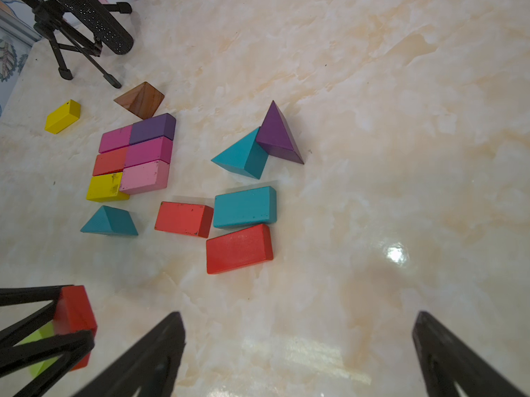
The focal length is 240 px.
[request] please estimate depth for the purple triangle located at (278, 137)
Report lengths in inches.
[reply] The purple triangle located at (278, 137) sits about 8.3in away.
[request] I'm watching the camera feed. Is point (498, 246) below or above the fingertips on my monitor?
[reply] Point (498, 246) appears above the fingertips in the photo.
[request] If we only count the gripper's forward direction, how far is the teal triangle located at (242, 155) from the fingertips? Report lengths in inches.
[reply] Looks like 5.7in.
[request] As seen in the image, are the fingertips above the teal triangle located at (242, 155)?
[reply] No.
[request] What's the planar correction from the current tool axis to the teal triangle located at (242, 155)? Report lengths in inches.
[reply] The alignment correction needed for the teal triangle located at (242, 155) in gripper coordinates is 2.1in left and 0.8in up.
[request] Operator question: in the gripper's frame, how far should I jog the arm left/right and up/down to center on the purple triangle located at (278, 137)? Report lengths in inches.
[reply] To center the purple triangle located at (278, 137) on the tool axis, the gripper moves 0.7in left and 1.4in up.
